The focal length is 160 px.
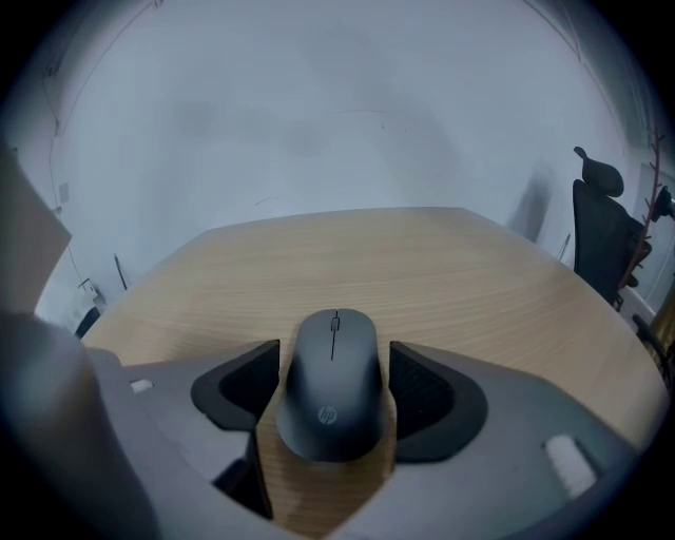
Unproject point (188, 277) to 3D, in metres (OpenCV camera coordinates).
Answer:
(-0.266, 0.020, 0.225)

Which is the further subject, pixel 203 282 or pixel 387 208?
pixel 387 208

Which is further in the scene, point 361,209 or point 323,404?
point 361,209

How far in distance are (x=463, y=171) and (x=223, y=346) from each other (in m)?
0.725

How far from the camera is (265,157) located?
0.398 m

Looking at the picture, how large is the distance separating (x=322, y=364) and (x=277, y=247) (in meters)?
0.249

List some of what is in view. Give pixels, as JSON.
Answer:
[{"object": "black office chair", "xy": [604, 237]}]

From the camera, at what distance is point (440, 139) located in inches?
14.42

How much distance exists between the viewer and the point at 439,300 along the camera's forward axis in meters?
0.146

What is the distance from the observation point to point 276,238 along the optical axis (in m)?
0.324

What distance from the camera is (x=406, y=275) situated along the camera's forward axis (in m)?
0.184

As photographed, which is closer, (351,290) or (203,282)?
(351,290)

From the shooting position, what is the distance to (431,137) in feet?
1.201

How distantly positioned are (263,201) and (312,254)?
34.7 cm

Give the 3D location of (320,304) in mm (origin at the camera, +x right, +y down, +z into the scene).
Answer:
(-17, 38, 158)

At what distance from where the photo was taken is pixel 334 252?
0.249 metres

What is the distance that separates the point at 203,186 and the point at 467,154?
0.906 m

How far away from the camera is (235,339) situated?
0.126 meters
